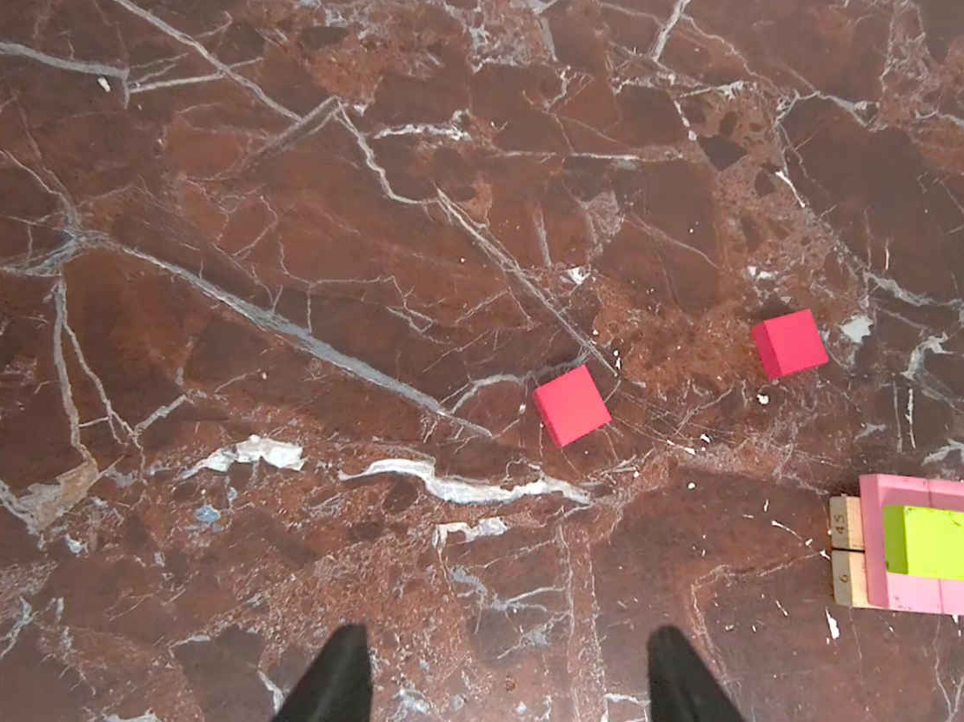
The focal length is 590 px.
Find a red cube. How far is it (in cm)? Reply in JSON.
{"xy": [568, 400], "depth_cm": 30.1}
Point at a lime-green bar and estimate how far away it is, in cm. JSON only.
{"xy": [940, 544], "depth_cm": 27.8}
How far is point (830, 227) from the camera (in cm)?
37.0
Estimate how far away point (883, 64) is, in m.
0.412
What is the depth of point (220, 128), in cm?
32.8
